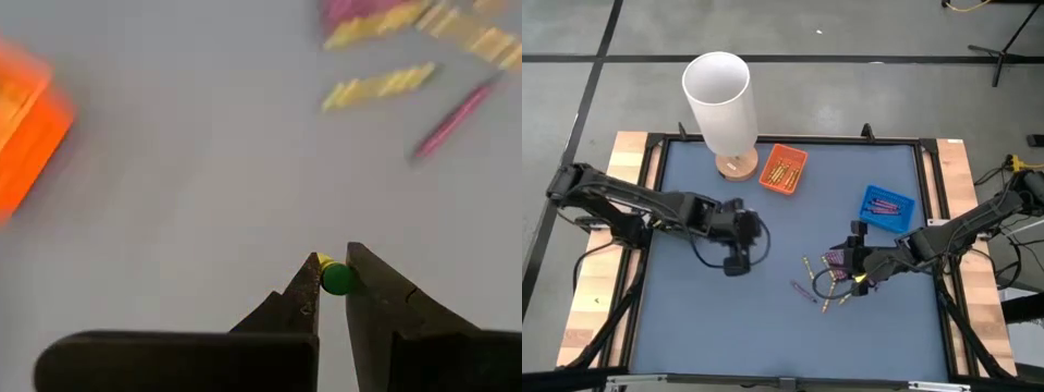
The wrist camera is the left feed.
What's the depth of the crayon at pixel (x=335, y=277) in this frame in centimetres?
Somewhere near 9.0 centimeters.
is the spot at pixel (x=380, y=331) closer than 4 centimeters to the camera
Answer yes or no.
no
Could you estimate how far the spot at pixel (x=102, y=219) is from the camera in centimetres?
I'd estimate 27.6 centimeters.
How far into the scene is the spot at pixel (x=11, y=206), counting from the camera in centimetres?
27.4 centimeters, roughly.
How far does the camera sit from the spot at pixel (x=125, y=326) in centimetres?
Roughly 25.7 centimeters.
